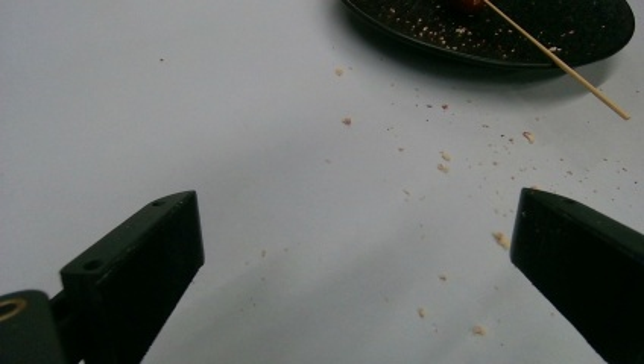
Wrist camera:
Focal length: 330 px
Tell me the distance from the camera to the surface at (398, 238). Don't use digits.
One hundred thirty-seven millimetres
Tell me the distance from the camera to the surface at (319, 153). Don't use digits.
One hundred sixty-two millimetres
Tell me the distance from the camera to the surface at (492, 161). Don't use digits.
One hundred sixty-four millimetres
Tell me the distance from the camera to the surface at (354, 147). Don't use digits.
One hundred sixty-five millimetres
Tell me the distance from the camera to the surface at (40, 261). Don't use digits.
One hundred twenty-four millimetres
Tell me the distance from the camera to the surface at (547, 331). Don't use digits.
One hundred seventeen millimetres
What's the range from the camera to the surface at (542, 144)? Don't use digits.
One hundred seventy-three millimetres
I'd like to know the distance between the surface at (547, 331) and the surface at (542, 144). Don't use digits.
Ninety-nine millimetres
